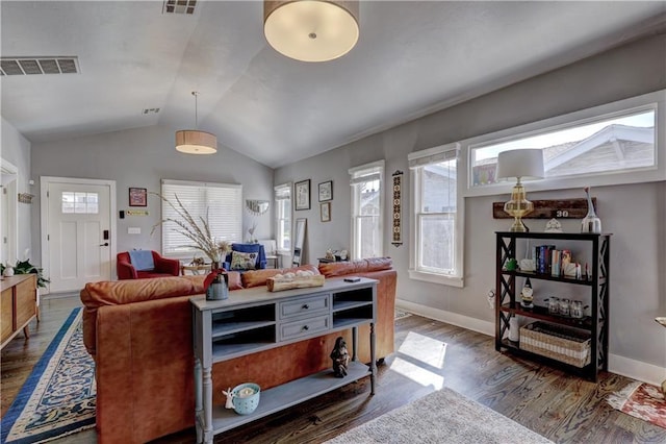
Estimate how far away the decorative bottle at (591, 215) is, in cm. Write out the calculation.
Edge pixels: (589, 187), (589, 233)
Physical size ≈ 38.1 cm
Size in pixels = 233 - 187 = 46 px
Focal length ≈ 320 px
Depth = focal length * physical size / size in pixels = 320 * 38.1 / 46 = 265.0 cm
